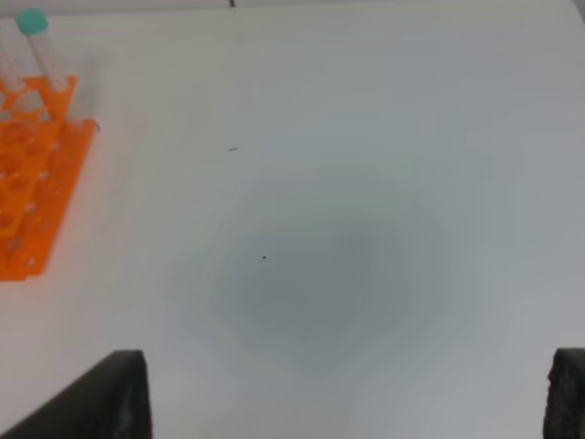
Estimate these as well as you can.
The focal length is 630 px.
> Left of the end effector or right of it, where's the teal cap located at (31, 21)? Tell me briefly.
Hmm, left.
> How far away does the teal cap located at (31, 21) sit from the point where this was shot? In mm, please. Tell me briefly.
Depth: 461 millimeters.
